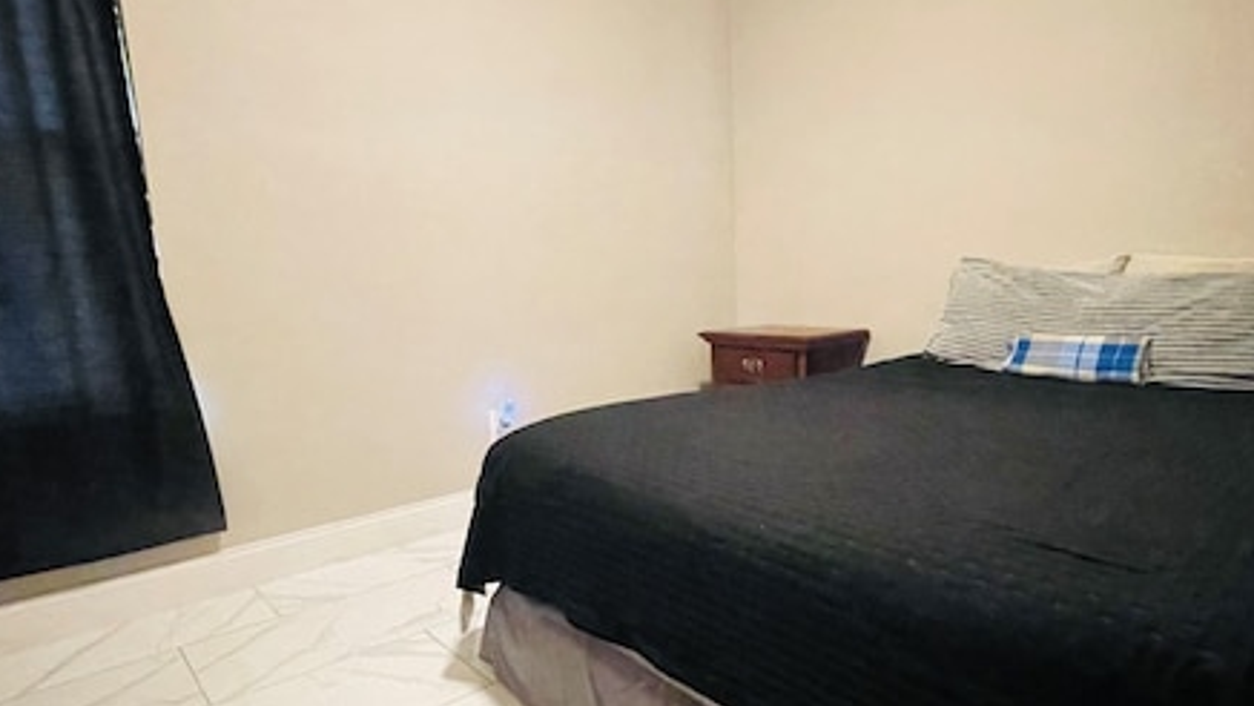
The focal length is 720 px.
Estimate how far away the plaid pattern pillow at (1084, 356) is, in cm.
195.5
